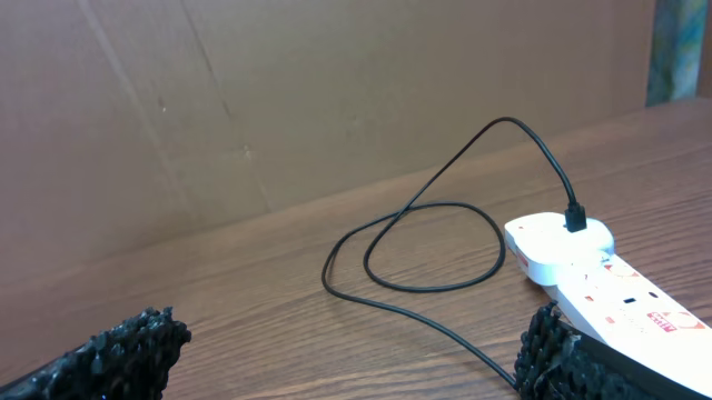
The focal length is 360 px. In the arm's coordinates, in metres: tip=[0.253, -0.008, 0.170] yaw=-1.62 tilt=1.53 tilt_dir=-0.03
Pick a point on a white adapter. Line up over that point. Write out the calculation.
White adapter: pixel (616, 307)
Where the gripper would land: below the picture
Gap right in the picture: about 0.149 m
Gap up in the picture: about 0.124 m
Picture right, in the arm's axes = (cos(yaw), sin(yaw)) = (cos(-1.62), sin(-1.62)) = (-0.049, -0.999)
Picture up, in the arm's axes = (-sin(yaw), cos(yaw)) = (0.999, -0.049)
Move = gap right * picture right + gap up * picture up = 0.149 * (-0.049, -0.999) + 0.124 * (0.999, -0.049) = (0.117, -0.155) m
Goal = tip + move = (0.253, -0.008) + (0.117, -0.155) = (0.370, -0.163) m
Distance to move = sqrt(0.117^2 + (-0.155)^2) = 0.194 m
Lined up to begin with (within 0.02 m)? 0.194 >= 0.02, so no
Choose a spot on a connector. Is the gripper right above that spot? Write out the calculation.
Connector: pixel (574, 212)
Where the gripper would land: below the picture
Gap right in the picture: about 0.153 m
Gap up in the picture: about 0.188 m
Picture right, in the arm's axes = (cos(yaw), sin(yaw)) = (cos(-1.62), sin(-1.62)) = (-0.049, -0.999)
Picture up, in the arm's axes = (-sin(yaw), cos(yaw)) = (0.999, -0.049)
Move = gap right * picture right + gap up * picture up = 0.153 * (-0.049, -0.999) + 0.188 * (0.999, -0.049) = (0.180, -0.162) m
Goal = tip + move = (0.253, -0.008) + (0.180, -0.162) = (0.433, -0.170) m
Distance to move = sqrt(0.180^2 + (-0.162)^2) = 0.242 m
Lined up (within 0.02 m)? 0.242 >= 0.02, so no
